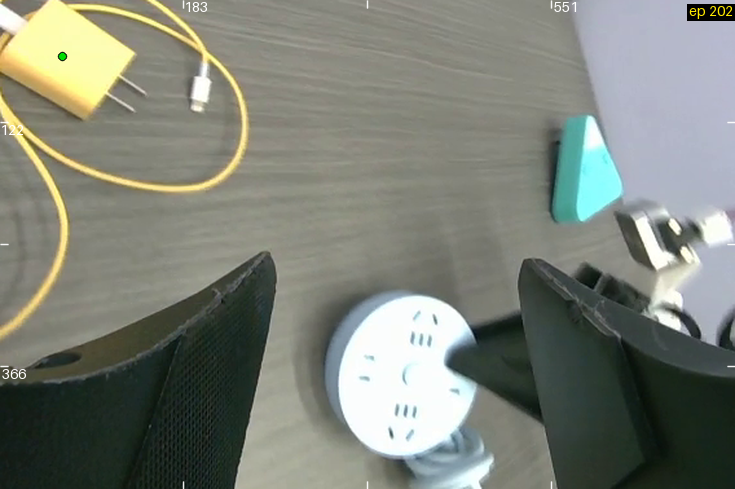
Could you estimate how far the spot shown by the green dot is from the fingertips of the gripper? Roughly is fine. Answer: 21 cm.
